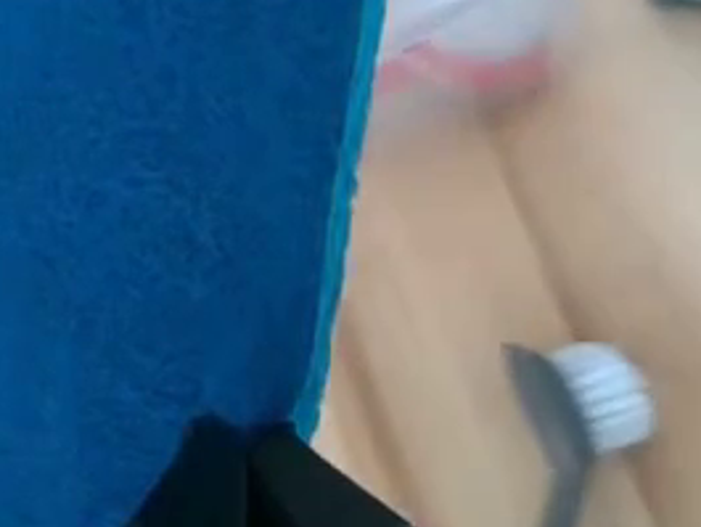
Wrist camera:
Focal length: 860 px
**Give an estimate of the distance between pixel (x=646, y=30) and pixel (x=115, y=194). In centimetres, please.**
26 centimetres

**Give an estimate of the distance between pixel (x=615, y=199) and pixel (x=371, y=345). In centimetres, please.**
10 centimetres

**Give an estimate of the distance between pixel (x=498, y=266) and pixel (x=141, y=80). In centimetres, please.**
24 centimetres

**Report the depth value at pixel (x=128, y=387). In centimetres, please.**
11 centimetres

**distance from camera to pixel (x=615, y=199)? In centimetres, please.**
32 centimetres

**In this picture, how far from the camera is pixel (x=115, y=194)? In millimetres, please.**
110 millimetres

